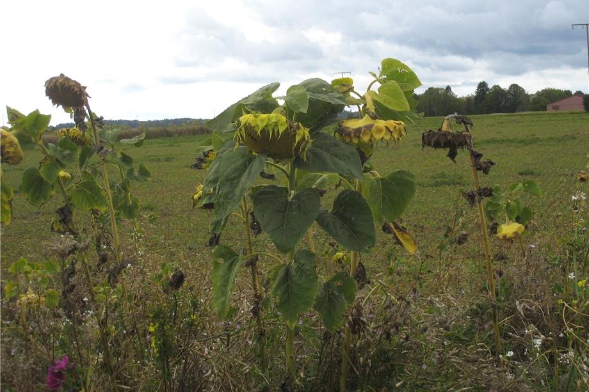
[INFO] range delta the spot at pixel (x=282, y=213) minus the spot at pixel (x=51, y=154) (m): -0.82
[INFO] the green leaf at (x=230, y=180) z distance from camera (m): 2.82
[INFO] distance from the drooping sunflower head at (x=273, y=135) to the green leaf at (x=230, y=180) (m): 0.22
